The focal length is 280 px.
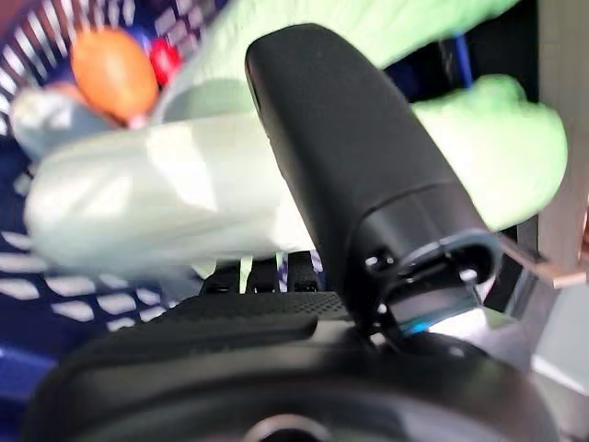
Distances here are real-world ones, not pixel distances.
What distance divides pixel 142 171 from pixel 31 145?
19.3 centimetres

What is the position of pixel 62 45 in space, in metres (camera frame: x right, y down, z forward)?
(-0.199, -0.147, 0.237)

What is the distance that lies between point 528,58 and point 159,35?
1.099ft

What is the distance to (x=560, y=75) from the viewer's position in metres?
0.19

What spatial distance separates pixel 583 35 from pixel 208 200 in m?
0.24

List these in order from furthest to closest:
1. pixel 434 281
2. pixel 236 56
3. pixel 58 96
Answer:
pixel 58 96, pixel 236 56, pixel 434 281

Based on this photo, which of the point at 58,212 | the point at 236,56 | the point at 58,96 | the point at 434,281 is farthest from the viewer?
the point at 58,96

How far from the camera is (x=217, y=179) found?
0.339ft

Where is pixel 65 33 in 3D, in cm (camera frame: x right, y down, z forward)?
(-19.0, -15.3, 23.0)

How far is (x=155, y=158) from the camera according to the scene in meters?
0.10

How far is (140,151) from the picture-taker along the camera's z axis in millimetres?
107

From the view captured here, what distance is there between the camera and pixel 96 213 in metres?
0.10

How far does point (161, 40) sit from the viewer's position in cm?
30.1

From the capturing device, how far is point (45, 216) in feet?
0.32

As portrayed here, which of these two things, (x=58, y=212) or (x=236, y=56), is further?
(x=236, y=56)

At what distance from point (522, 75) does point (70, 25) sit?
1.174 ft

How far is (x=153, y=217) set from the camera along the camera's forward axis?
0.343ft

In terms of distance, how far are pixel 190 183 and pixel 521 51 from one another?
0.796 ft

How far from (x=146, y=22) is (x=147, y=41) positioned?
18mm

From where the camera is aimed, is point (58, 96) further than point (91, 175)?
Yes

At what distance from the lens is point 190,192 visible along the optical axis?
0.10 metres

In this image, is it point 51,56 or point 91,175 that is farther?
point 51,56

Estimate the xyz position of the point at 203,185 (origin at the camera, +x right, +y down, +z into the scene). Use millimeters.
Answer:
(-33, -11, 103)
